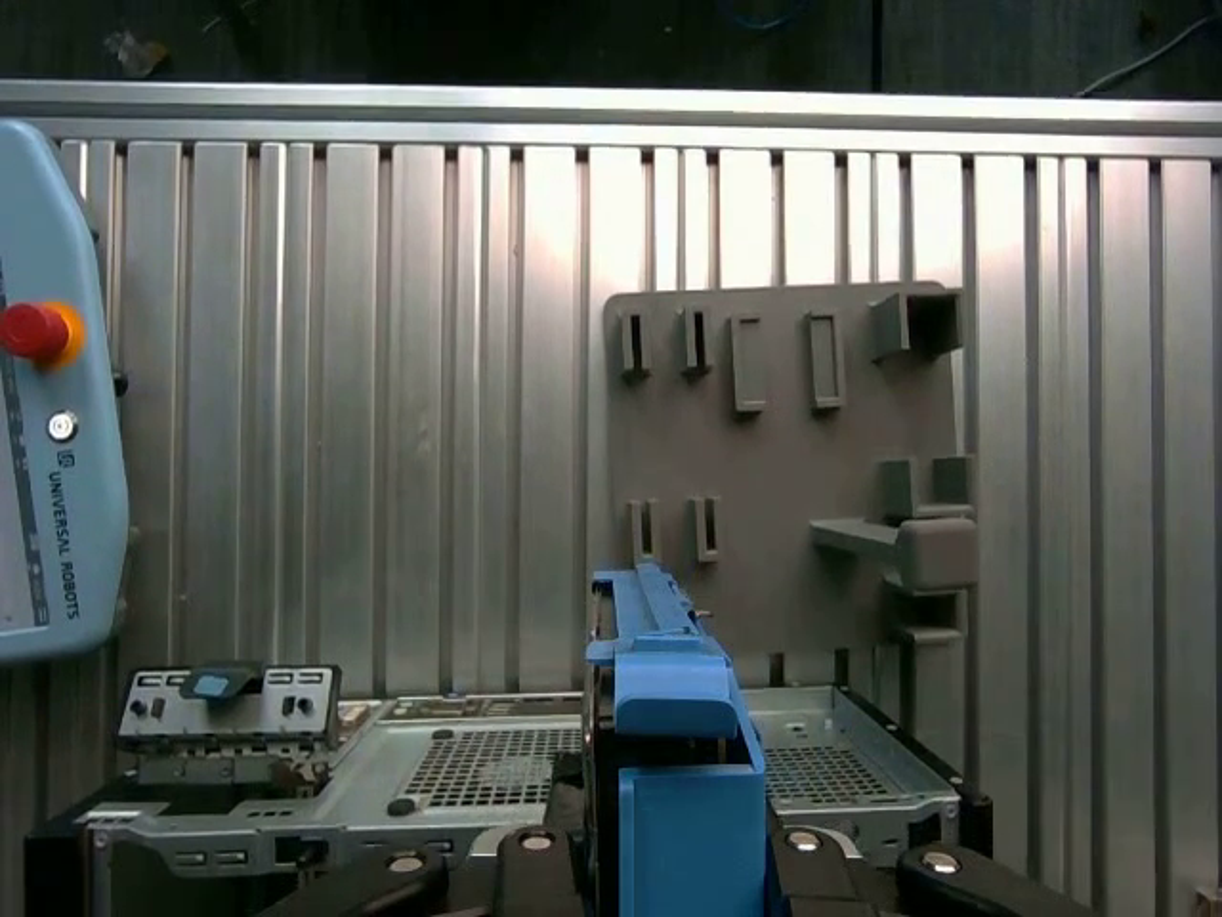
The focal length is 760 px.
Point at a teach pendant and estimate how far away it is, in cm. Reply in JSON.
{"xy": [48, 402], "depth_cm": 40.2}
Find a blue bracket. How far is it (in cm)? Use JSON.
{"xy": [669, 774], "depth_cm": 10.8}
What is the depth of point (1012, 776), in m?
0.457
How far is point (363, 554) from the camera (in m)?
0.448
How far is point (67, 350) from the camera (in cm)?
40.1
